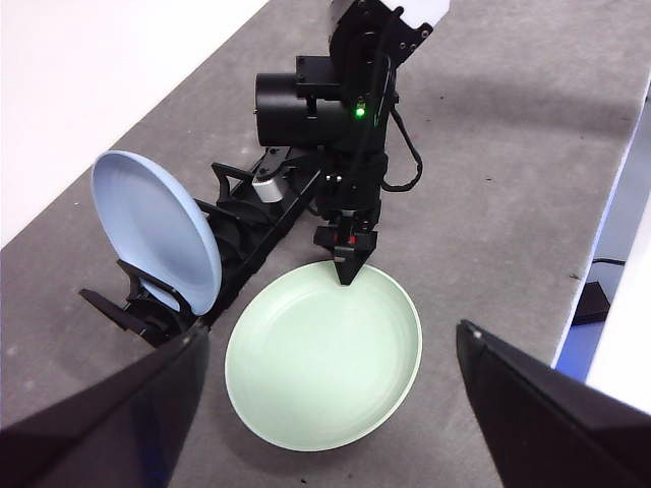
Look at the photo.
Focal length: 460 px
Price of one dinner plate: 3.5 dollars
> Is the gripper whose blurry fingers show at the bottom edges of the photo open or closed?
It is open, with its two fingers spread apart.
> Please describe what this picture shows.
A black robot arm is at the edge of a pale plate on a grey surface, next to a black rack with another plate standing in it.
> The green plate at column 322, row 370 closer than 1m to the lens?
yes
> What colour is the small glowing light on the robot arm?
Bright green
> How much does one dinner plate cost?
One dinner plate costs 3.5 dollars.
